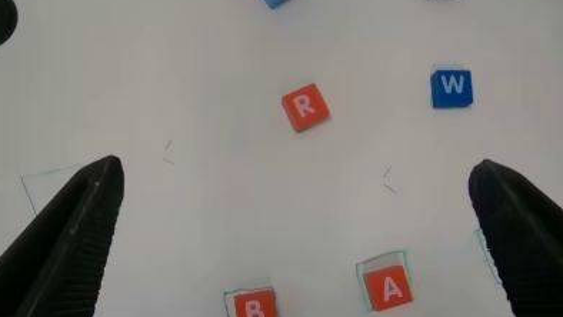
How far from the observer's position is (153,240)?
365mm

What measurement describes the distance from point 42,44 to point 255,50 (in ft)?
0.599

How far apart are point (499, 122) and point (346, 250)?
178mm

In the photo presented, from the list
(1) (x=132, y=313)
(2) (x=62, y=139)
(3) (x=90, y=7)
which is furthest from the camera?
(3) (x=90, y=7)

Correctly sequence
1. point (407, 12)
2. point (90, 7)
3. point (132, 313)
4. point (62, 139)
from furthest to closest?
point (407, 12) > point (90, 7) > point (62, 139) > point (132, 313)

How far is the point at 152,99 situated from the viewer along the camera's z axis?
0.390 m

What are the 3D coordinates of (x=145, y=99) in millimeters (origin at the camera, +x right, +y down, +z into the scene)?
(-116, -50, 389)

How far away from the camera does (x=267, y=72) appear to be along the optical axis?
0.405m

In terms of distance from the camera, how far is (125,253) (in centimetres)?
36.0

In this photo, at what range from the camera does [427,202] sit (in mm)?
394

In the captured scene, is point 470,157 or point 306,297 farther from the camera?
point 470,157

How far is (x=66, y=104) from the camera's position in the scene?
38.1cm

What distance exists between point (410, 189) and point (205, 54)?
210mm

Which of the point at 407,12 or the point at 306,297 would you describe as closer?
the point at 306,297

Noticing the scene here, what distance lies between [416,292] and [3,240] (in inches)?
13.25

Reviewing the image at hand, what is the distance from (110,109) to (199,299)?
0.174m

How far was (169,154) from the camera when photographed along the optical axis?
1.250ft

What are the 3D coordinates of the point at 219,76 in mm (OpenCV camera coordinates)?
(-54, -70, 399)

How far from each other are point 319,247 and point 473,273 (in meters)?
0.130

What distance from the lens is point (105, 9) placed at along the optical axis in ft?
1.320

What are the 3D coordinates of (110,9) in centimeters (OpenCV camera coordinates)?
(-14.9, -13.0, 40.3)

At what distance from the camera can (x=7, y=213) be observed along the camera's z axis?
1.174 ft
